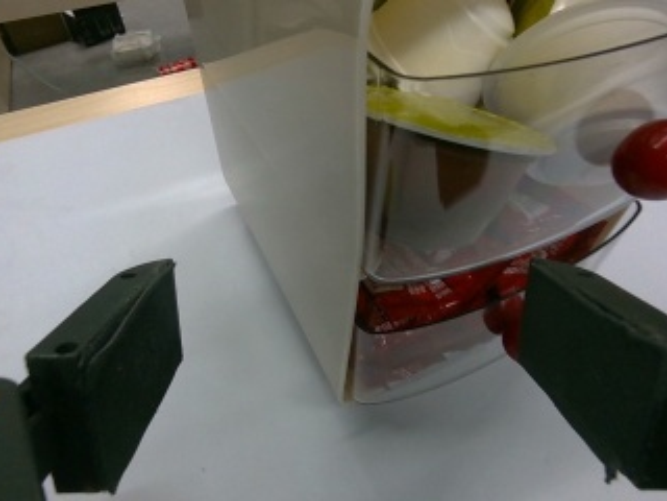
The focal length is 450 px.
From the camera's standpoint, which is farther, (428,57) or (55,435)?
(428,57)

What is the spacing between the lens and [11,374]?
8.21 inches

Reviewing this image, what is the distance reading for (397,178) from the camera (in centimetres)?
9.6

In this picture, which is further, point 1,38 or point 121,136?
point 1,38

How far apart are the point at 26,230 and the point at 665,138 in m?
0.31

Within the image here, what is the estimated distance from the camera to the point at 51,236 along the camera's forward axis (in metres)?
0.27

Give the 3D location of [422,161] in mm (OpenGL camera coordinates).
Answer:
(18, 18, -92)

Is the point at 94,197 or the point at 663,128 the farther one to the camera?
the point at 94,197

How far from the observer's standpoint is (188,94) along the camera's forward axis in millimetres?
386

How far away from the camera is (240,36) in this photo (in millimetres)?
126

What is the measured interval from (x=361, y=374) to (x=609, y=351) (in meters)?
0.10

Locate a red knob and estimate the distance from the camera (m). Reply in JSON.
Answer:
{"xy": [661, 157], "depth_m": 0.096}

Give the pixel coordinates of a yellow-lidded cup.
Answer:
(451, 117)

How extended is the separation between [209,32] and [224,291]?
0.422 feet

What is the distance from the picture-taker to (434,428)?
7.82 inches

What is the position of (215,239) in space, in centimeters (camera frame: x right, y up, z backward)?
(-7.1, 0.7, -26.7)

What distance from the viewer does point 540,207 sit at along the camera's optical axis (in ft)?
0.37

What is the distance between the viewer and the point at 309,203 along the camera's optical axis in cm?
13.0

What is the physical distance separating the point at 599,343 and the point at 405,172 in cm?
4.7
